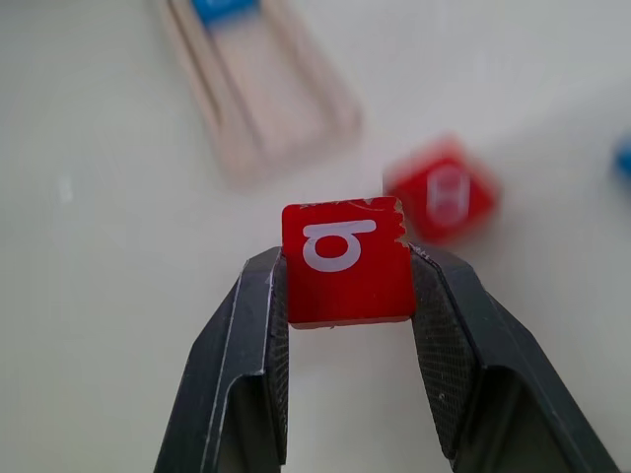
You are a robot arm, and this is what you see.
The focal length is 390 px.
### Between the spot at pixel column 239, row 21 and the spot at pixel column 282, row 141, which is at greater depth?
The spot at pixel column 239, row 21.

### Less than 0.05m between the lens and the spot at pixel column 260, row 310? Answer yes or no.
No.

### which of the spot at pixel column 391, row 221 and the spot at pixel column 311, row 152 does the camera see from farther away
The spot at pixel column 311, row 152.

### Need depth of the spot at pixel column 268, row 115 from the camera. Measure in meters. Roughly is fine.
0.16m.

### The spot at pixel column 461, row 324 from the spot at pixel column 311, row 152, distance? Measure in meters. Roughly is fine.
0.11m.

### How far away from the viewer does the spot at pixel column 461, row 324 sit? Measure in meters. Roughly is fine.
0.06m.

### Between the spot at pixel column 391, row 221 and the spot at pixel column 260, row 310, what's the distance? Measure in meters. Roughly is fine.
0.05m.

